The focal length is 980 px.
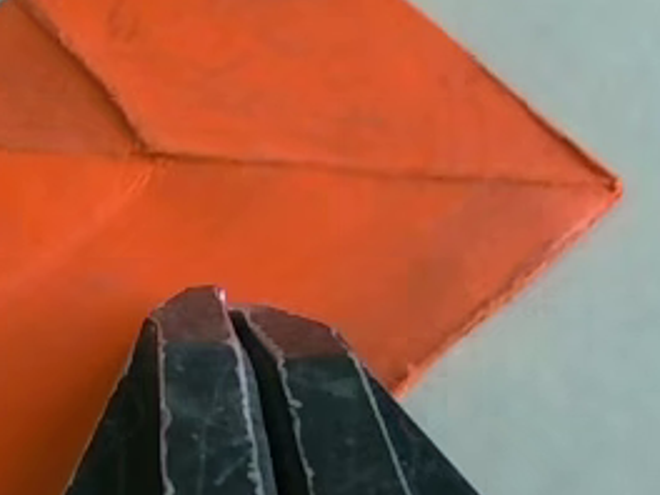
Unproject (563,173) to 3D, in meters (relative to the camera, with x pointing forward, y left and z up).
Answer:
(0.120, -0.027, 0.009)

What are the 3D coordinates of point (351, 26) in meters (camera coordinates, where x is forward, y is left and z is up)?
(0.130, -0.003, 0.029)

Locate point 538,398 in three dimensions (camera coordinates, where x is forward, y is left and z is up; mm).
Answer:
(106, -21, -16)

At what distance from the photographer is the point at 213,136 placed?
0.120 metres

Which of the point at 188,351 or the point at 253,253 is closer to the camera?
the point at 188,351

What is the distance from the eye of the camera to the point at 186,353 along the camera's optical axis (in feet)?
0.251

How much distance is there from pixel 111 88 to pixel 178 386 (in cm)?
6.1

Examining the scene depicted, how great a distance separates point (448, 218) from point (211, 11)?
0.141 ft

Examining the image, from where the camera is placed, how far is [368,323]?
0.356 ft

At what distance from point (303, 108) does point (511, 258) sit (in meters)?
0.031

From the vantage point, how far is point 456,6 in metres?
0.133

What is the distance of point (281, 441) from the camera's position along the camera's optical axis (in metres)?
0.071

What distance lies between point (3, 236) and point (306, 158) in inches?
1.47

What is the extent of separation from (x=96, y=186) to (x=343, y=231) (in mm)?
30

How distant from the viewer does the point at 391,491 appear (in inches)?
2.71

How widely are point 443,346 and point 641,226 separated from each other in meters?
0.028

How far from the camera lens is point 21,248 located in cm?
11.0

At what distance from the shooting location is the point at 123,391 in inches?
3.01

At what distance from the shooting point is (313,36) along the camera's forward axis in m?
0.129

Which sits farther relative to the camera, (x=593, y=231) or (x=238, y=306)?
(x=593, y=231)

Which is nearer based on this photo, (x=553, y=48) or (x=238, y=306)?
(x=238, y=306)
